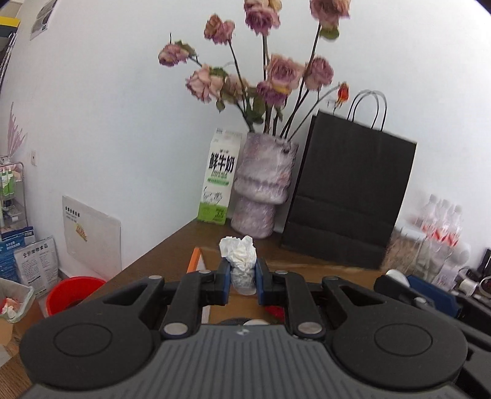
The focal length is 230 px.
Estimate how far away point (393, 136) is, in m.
0.42
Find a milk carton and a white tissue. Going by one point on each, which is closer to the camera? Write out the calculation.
Milk carton: pixel (226, 143), depth ≈ 53.3 cm
White tissue: pixel (239, 252), depth ≈ 13.5 cm
Comparison: 13.5 < 53.3
Closer: white tissue
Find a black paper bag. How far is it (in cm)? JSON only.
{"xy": [355, 169], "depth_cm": 46.4}
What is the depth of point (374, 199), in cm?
45.9
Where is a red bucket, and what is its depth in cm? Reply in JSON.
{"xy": [72, 290], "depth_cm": 74.9}
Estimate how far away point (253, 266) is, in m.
0.13
